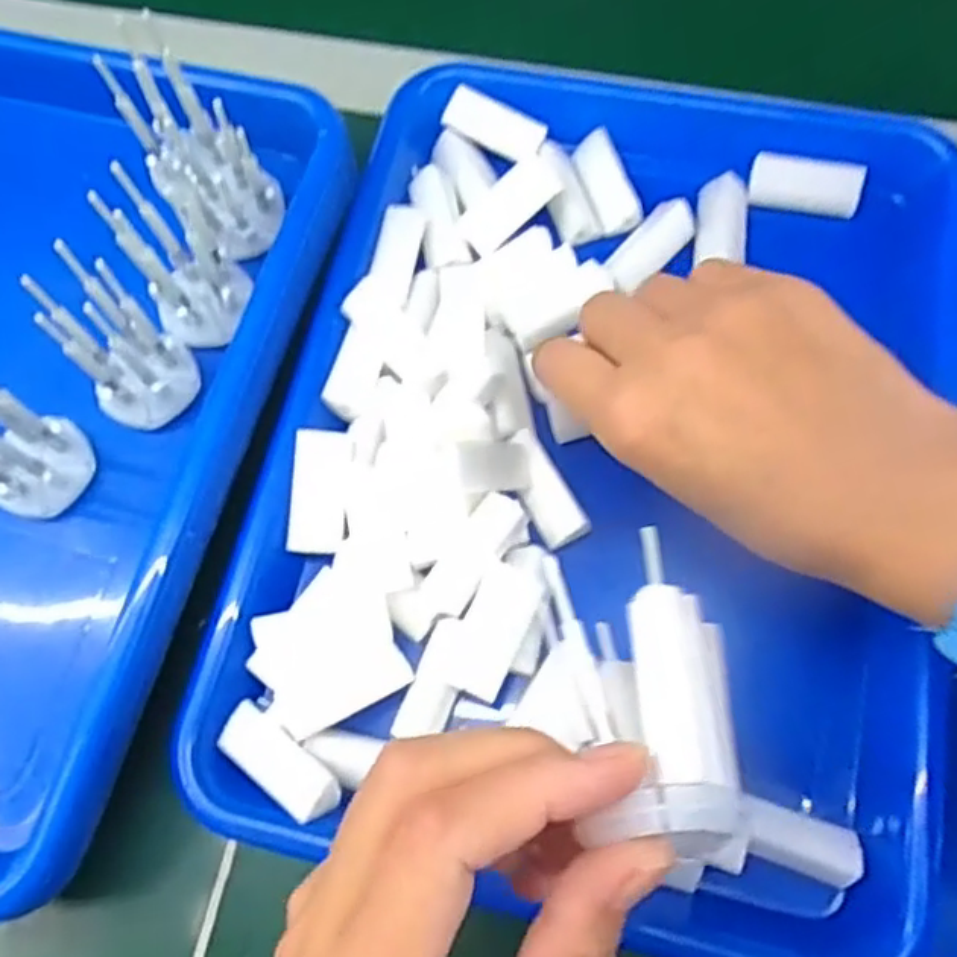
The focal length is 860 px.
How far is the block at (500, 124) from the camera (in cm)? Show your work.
Edges: (447, 103), (539, 149)
Real size ≈ 4.6 cm
Size in the image = √((539 - 447)² + (149 - 103)²) = 103 px
Distance from the camera = focal length × real size / size in the image = 860 × 4.6 / 103 = 38.4 cm
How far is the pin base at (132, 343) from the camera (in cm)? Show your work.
Edges: (23, 275), (167, 425)
Real size ≈ 7.5 cm
Size in the image = √((167 - 23)² + (425 - 275)²) = 208 px
Distance from the camera = focal length × real size / size in the image = 860 × 7.5 / 208 = 31.0 cm
